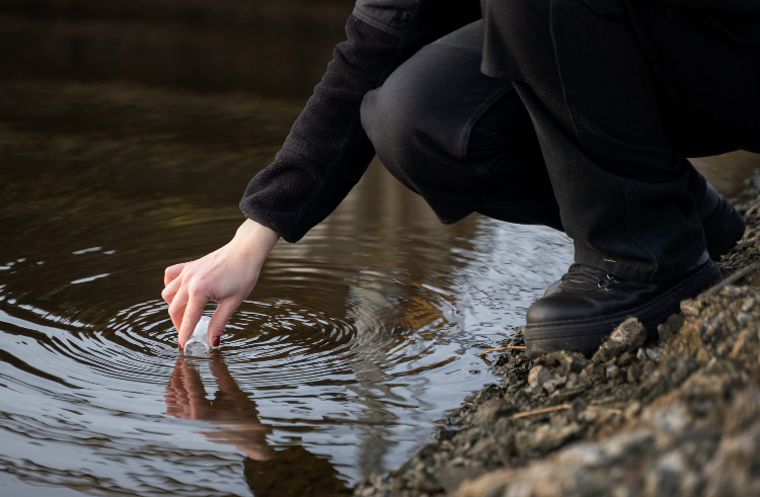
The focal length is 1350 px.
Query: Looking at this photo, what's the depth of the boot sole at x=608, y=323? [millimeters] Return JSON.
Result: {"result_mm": 1742}
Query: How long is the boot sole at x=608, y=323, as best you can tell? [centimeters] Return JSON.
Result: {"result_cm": 27.0}
